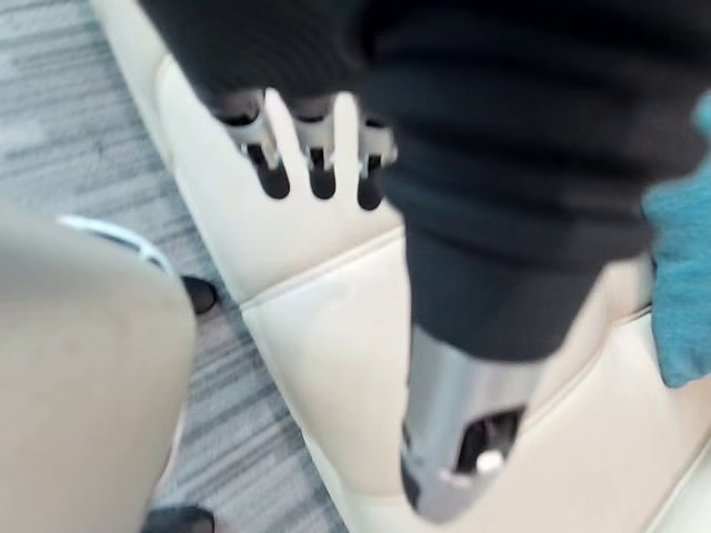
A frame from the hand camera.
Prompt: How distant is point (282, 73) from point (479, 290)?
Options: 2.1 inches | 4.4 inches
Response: 2.1 inches

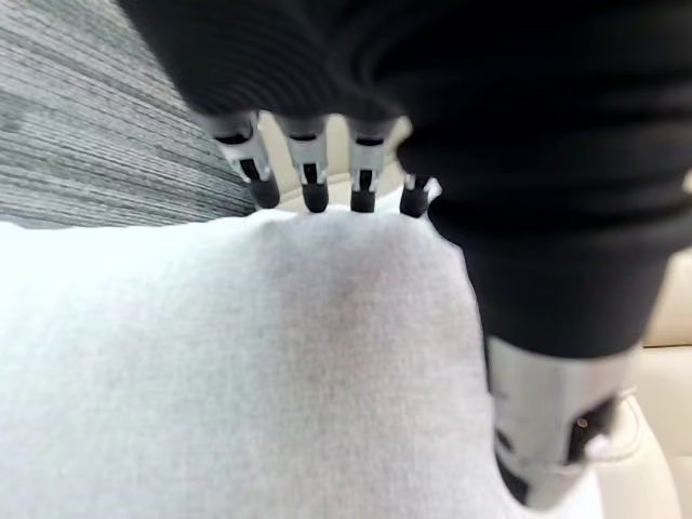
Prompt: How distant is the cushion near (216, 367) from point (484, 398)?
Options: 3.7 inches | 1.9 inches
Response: 3.7 inches

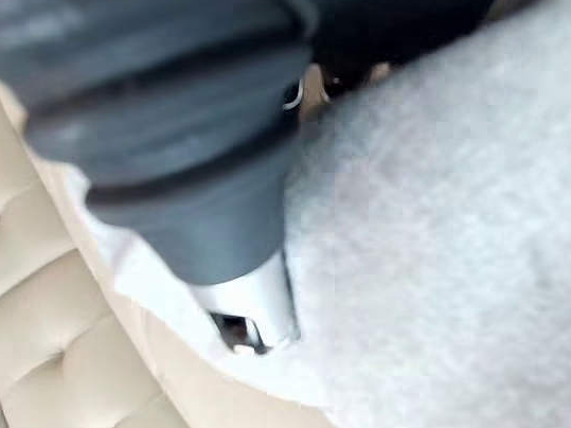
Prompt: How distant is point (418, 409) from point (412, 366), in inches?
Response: 0.3 inches

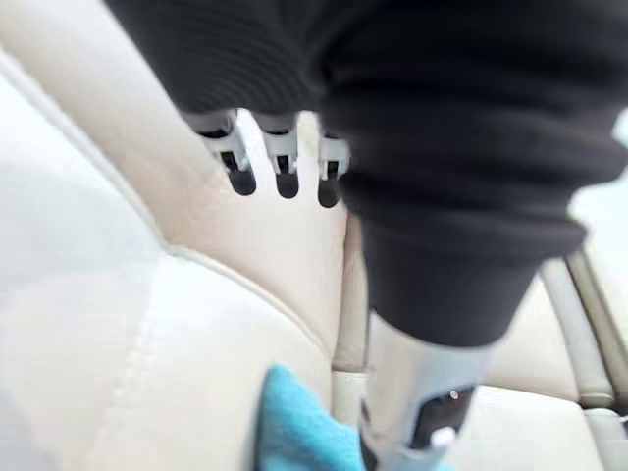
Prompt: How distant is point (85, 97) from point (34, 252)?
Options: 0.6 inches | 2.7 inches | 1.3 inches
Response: 2.7 inches

